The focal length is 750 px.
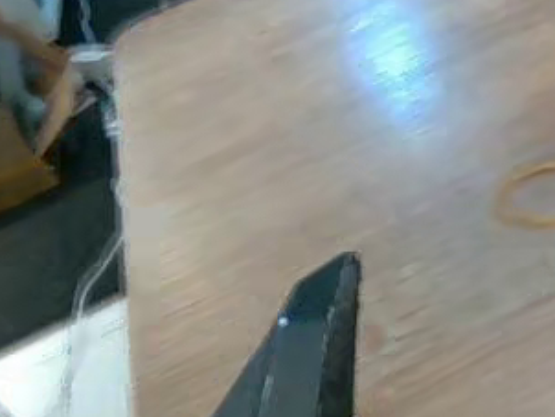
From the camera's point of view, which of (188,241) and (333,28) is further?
(333,28)

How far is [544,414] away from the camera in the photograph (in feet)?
0.719

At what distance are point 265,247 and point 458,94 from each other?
4.91 inches

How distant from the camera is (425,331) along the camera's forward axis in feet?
0.858

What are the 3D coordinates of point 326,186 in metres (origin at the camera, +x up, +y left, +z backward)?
(0.010, -0.023, -0.352)

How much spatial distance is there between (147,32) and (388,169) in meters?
0.303

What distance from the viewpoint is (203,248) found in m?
0.352

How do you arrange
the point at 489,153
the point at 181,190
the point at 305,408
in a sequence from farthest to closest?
the point at 181,190
the point at 489,153
the point at 305,408

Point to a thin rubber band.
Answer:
(552, 195)

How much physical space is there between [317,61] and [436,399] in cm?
25.9

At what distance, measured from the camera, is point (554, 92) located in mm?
334

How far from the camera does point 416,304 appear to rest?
27.3 centimetres

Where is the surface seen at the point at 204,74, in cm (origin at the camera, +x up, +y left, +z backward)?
(8.7, 4.6, -49.1)

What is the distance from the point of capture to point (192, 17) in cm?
57.1

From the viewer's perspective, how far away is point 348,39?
45.3 cm

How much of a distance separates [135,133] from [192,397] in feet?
0.723

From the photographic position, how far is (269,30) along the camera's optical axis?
50.6 centimetres

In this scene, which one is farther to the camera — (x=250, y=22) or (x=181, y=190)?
(x=250, y=22)
